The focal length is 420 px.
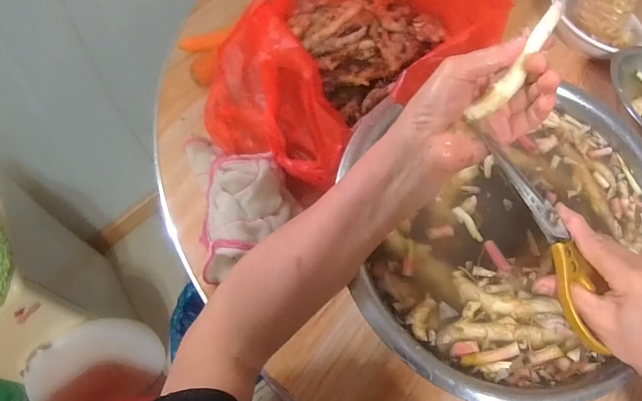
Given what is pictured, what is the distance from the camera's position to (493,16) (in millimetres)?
376

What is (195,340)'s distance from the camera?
1.008 ft

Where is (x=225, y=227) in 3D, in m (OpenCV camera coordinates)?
(-0.103, 0.028, 0.440)

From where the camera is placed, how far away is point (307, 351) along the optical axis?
0.419 m

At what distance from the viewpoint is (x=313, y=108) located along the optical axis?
1.377 ft

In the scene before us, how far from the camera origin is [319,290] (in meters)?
0.314

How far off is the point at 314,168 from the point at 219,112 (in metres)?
0.158

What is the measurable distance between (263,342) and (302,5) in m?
0.471

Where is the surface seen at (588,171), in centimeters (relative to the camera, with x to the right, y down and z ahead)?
(28.8, -3.3, 38.9)

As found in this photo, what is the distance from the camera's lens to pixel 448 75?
28.7cm

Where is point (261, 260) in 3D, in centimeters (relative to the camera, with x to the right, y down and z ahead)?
(-4.6, 4.5, 31.5)

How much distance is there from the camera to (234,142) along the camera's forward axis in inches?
19.41

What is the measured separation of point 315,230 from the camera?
1.008 ft

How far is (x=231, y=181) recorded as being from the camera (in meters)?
0.444
